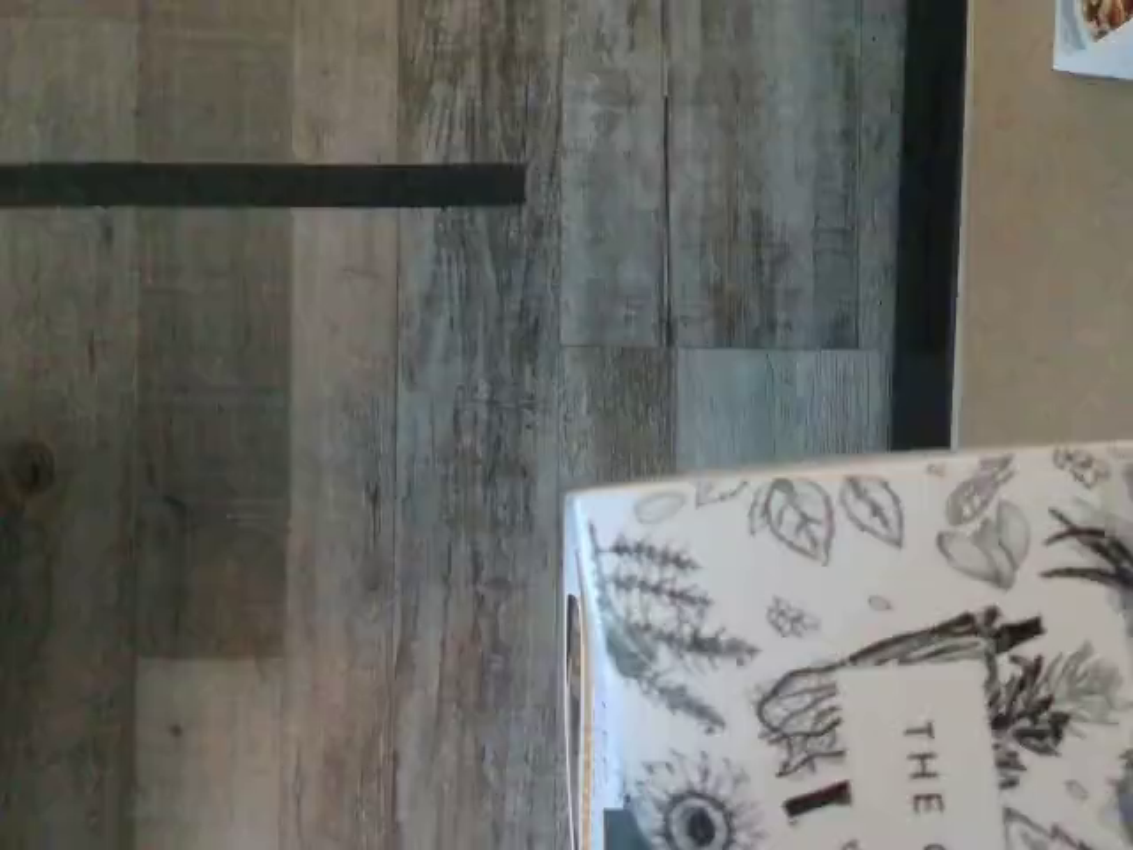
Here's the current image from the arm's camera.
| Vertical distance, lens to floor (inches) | 18.7 |
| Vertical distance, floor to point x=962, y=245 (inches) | 2.8 |
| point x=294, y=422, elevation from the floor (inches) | 0.0 |
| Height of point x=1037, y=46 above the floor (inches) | 3.0 |
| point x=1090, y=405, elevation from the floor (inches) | 2.9 |
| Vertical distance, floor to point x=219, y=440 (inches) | 0.0 |
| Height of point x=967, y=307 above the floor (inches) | 2.9 |
